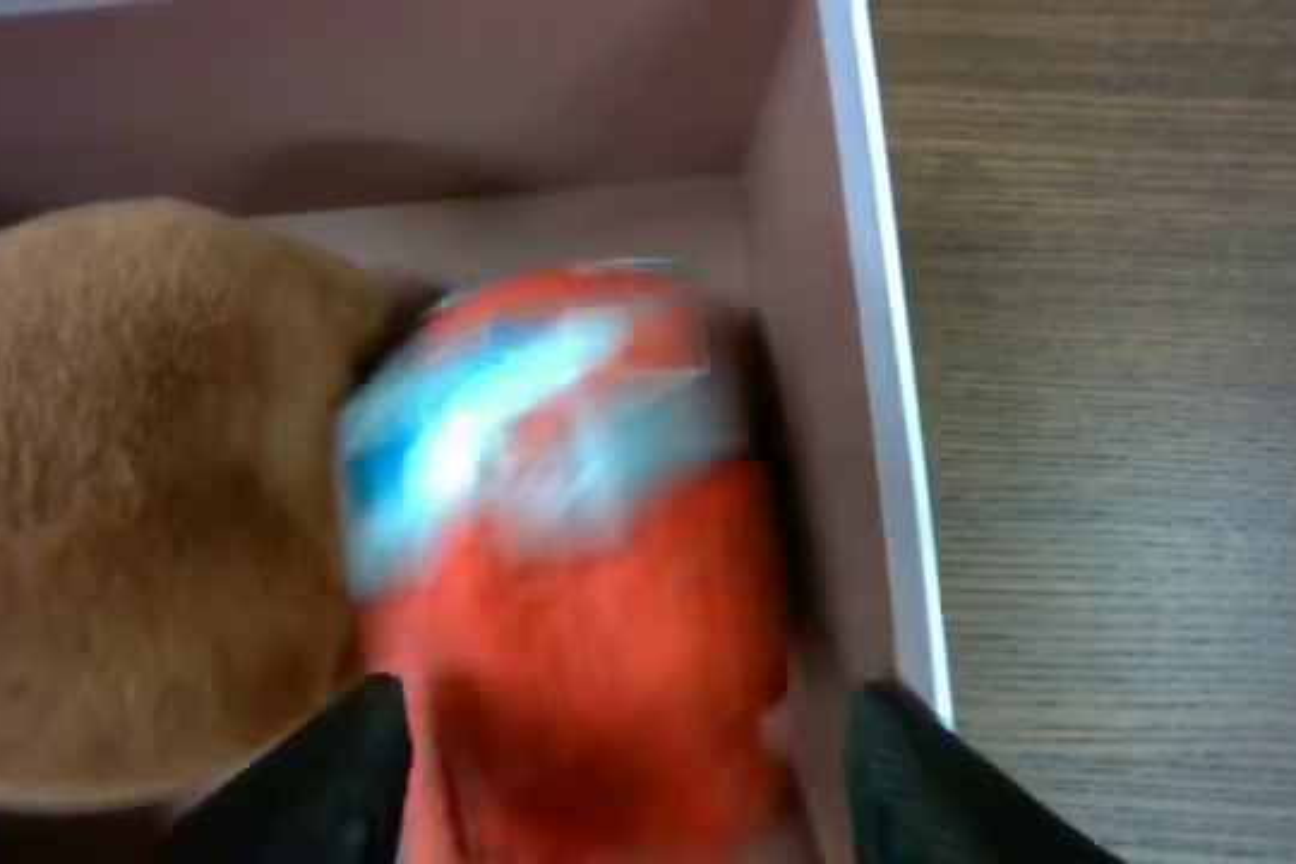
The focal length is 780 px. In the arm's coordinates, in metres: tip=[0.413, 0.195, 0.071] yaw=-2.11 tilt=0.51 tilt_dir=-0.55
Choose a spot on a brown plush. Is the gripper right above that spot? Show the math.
Brown plush: at (85, 505)
Where the gripper would land: (624, 695)
Error right in the image: about -0.072 m
Error up in the image: about 0.025 m
Image right, in the arm's axes = (cos(yaw), sin(yaw)) = (cos(-2.11), sin(-2.11)) = (-0.513, -0.858)
Image up, in the arm's axes = (-sin(yaw), cos(yaw)) = (0.858, -0.513)
Move = error right * image right + error up * image up = -0.072 * (-0.513, -0.858) + 0.025 * (0.858, -0.513) = (0.058, 0.049) m
Target = tip + move = (0.413, 0.195) + (0.058, 0.049) = (0.471, 0.244) m
Length of the move = sqrt(0.058^2 + 0.049^2) = 0.076 m
Lined up (within 0.02 m)? 0.076 >= 0.02, so no
